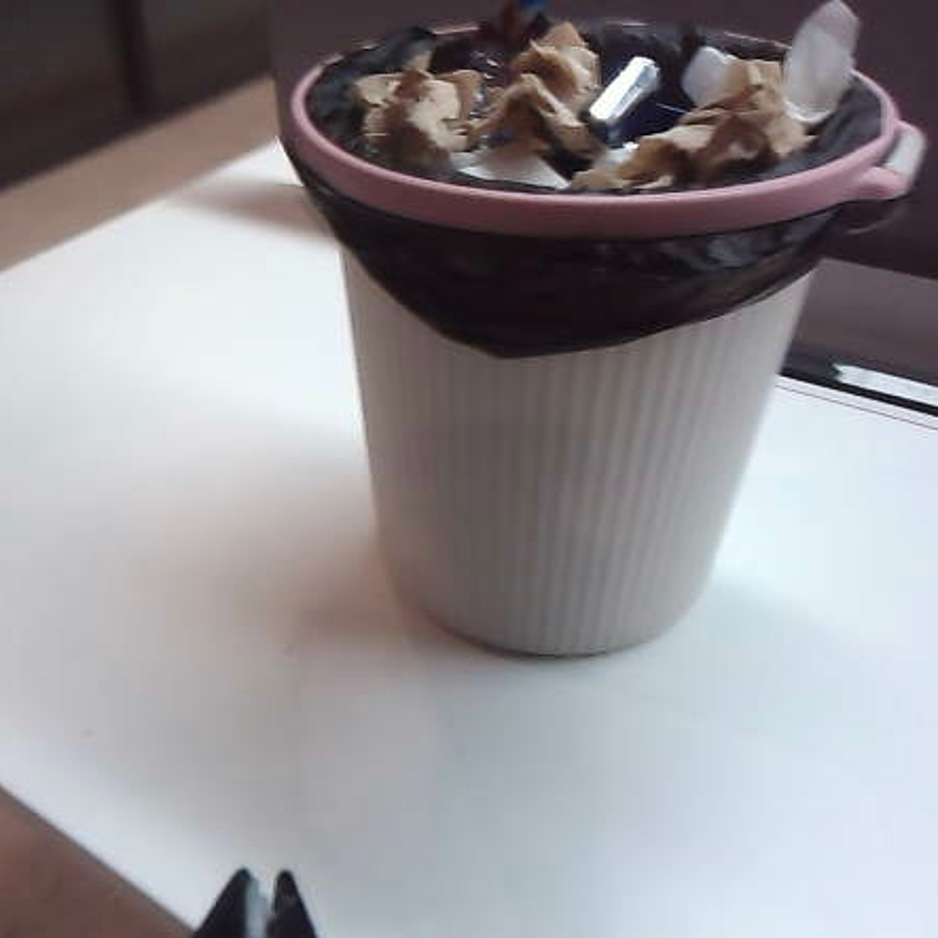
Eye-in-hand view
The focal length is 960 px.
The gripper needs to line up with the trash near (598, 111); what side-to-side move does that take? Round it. Right by 0.11 m.
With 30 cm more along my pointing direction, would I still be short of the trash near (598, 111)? Yes.
